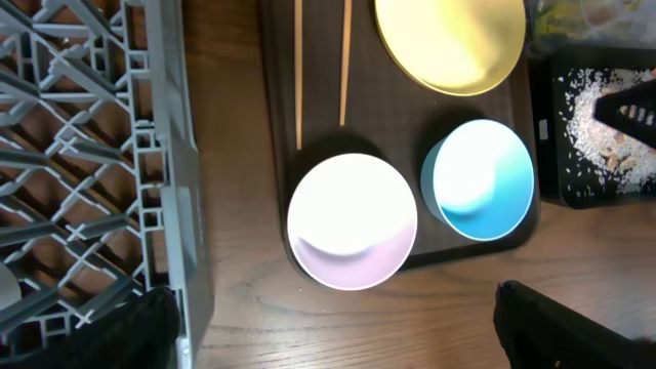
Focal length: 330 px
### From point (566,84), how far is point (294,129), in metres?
Around 0.352 m.

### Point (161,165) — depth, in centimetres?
Around 28.6 cm.

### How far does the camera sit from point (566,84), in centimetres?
Around 41.5 cm.

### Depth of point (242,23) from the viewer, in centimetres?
Around 31.8 cm.

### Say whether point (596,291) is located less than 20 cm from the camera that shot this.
No.

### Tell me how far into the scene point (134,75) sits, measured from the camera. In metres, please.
Around 0.276 m.

